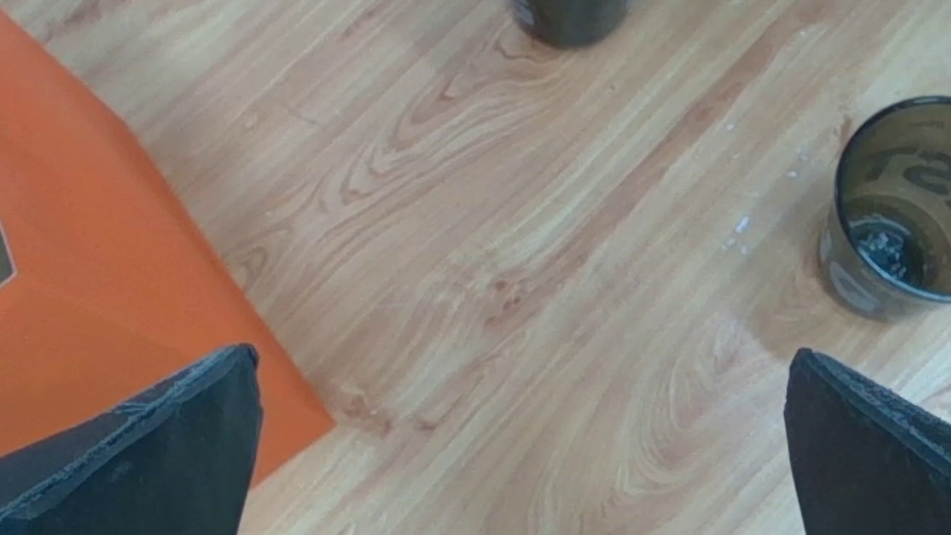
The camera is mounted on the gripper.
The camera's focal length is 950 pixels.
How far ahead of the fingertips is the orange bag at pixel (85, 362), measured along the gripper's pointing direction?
Looks like 5.3 cm.

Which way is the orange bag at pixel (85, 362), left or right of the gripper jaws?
Left, that's it.

